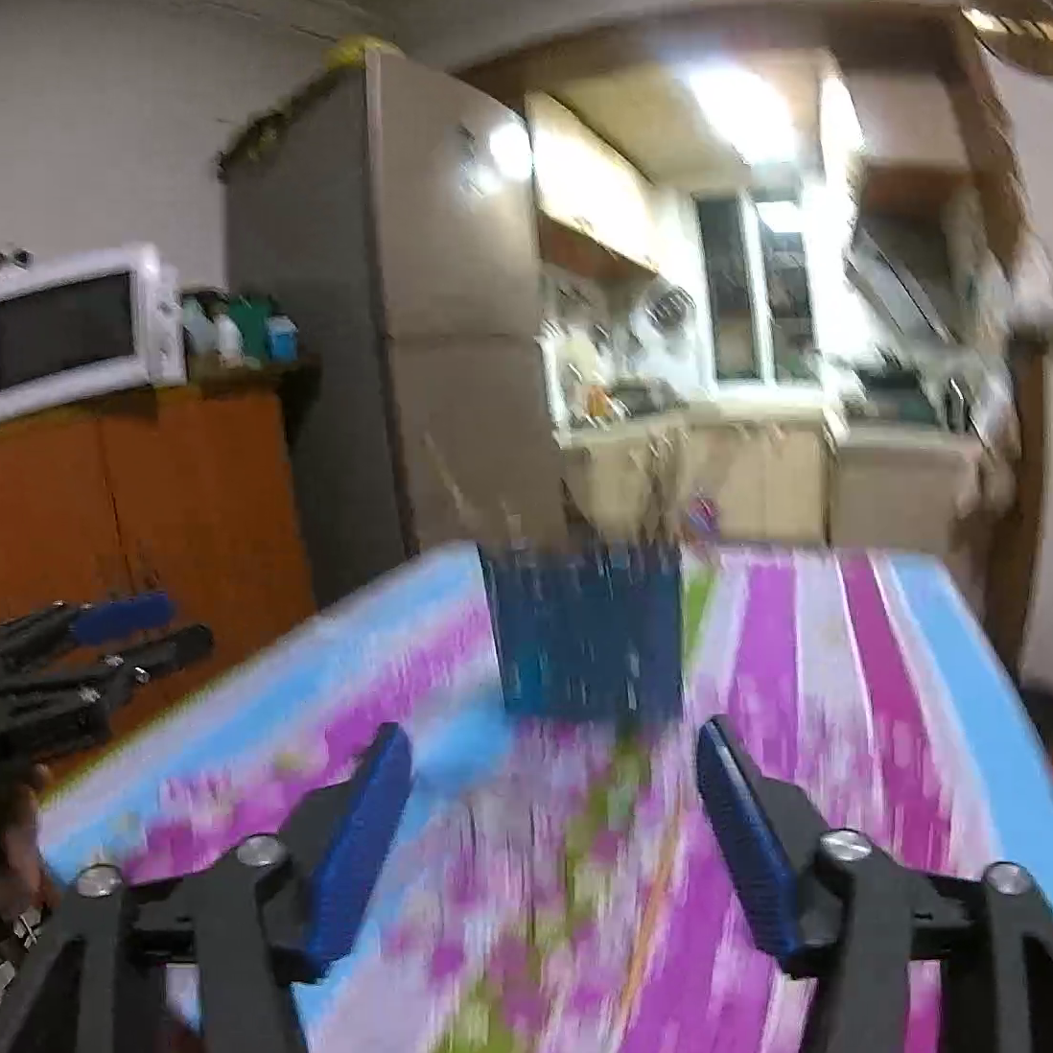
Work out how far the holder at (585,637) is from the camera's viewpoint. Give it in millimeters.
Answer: 401 millimeters or so.
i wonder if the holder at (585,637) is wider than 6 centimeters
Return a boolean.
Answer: true
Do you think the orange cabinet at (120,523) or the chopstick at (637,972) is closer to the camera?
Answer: The chopstick, it seems.
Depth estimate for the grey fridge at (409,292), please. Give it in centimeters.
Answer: Close to 100 centimeters.
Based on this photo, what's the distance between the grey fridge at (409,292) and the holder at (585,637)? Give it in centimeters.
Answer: approx 90 centimeters
